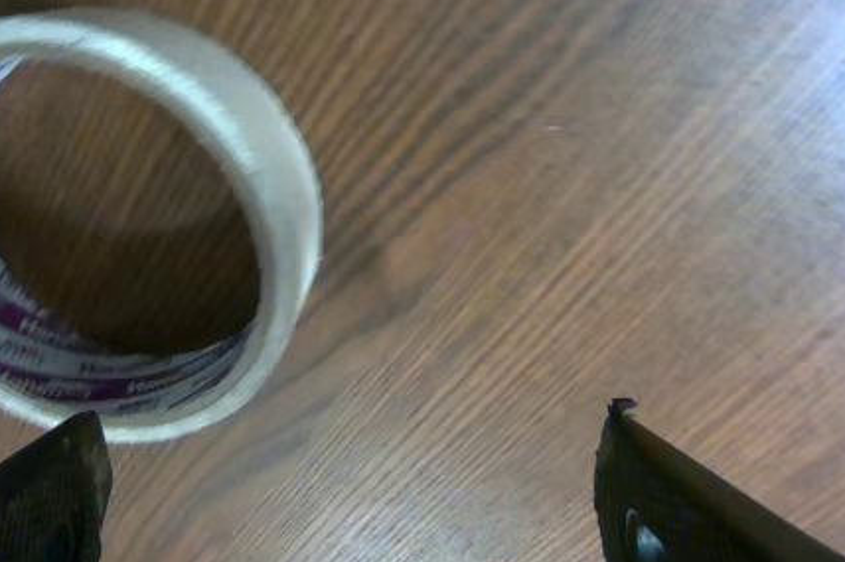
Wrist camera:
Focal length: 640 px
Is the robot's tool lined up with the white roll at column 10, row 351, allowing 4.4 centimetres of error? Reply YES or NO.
NO
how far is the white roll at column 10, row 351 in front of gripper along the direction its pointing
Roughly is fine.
5 centimetres
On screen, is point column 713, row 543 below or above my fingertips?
below
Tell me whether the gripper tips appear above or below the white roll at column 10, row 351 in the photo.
below
